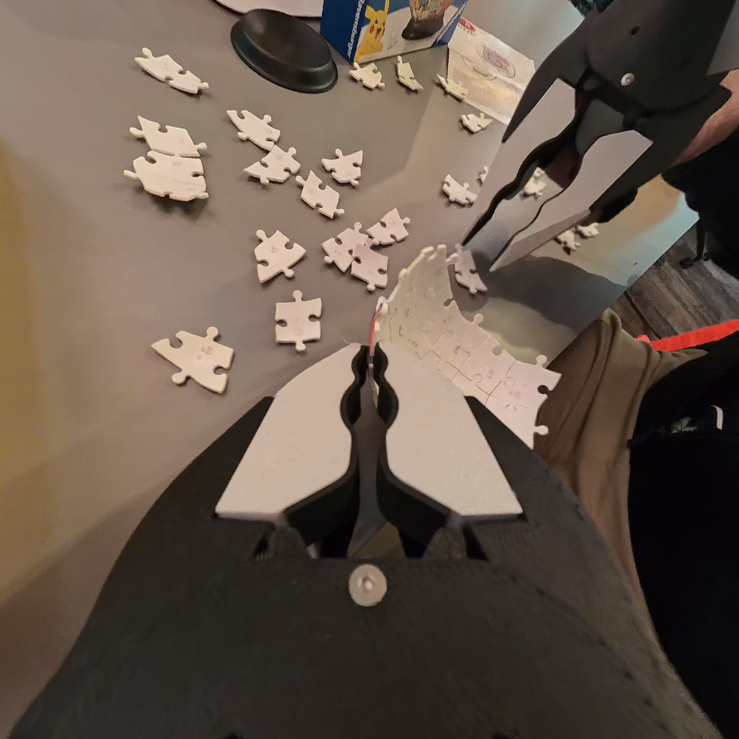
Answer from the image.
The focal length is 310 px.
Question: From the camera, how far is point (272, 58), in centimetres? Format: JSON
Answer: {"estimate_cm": 25.1}

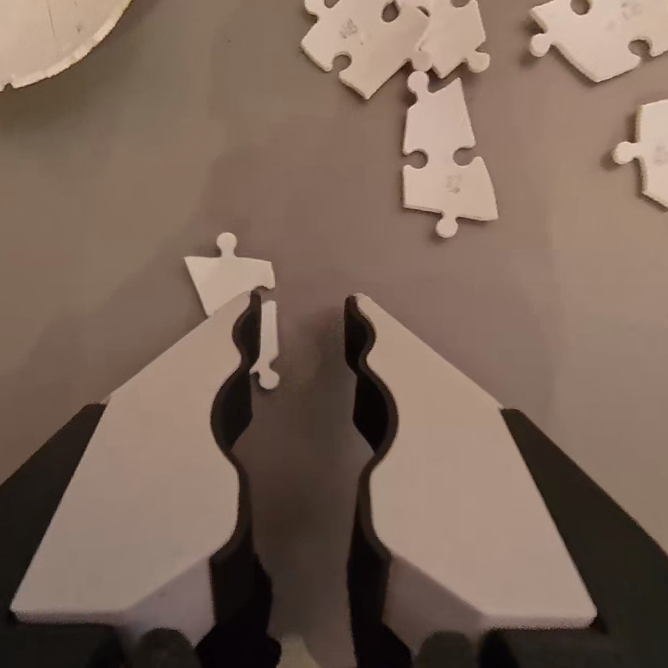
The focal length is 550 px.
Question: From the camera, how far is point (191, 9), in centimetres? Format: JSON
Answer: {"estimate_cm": 16.9}

